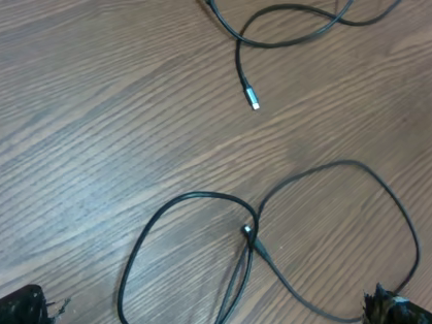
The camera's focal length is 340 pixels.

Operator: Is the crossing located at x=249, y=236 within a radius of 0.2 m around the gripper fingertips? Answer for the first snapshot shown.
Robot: nope
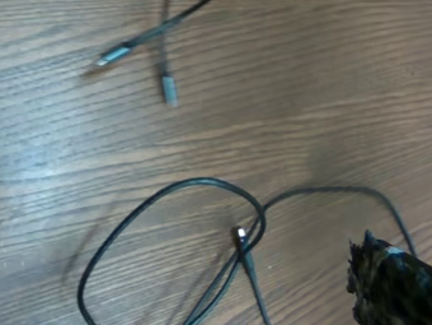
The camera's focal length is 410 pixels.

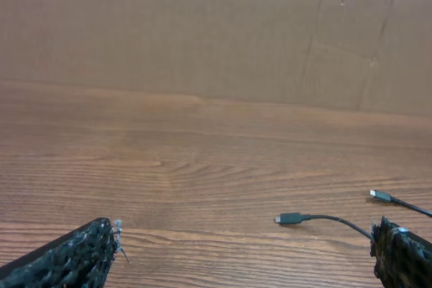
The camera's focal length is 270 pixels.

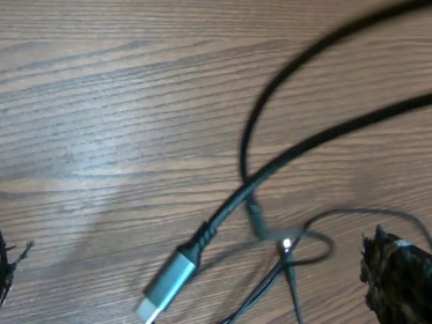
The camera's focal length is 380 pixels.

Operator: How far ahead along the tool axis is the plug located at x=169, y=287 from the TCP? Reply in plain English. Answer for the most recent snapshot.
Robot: Roughly 0.165 m.
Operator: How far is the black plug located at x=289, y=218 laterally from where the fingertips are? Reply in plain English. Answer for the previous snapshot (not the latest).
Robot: Roughly 0.047 m right for the black plug located at x=289, y=218.
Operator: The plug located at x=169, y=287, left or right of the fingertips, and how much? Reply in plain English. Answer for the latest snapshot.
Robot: I'd say 0.020 m left.
